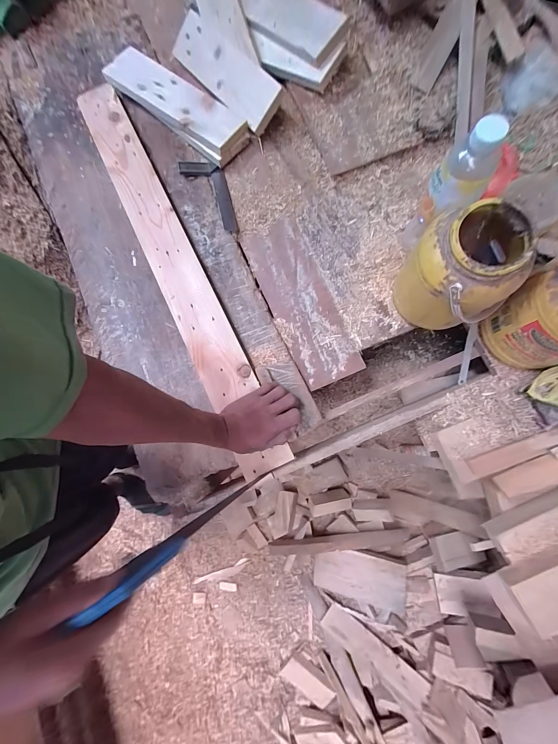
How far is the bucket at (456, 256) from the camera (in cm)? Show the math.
Edge pixels: (400, 267), (533, 267)
Actual size ≈ 22.8 cm
Size in pixels = 533 − 400 = 133 px
Focal length ≈ 290 px
Distance = focal length × actual size ÷ size in pixels = 290 × 22.8 ÷ 133 = 49.7 cm
